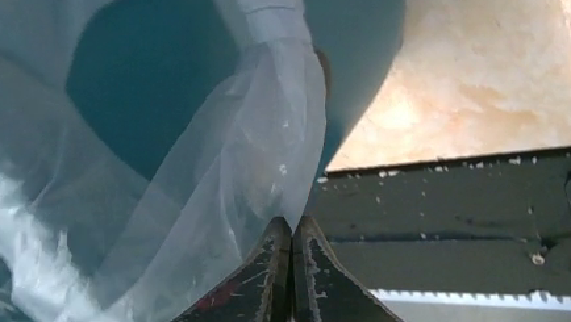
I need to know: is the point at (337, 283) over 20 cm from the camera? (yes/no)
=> No
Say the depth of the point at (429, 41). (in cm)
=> 34.7 cm
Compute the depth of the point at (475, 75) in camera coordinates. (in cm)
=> 34.4 cm
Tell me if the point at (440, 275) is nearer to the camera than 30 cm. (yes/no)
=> No
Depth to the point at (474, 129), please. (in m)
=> 0.365 m
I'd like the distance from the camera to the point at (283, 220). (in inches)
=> 5.3 in
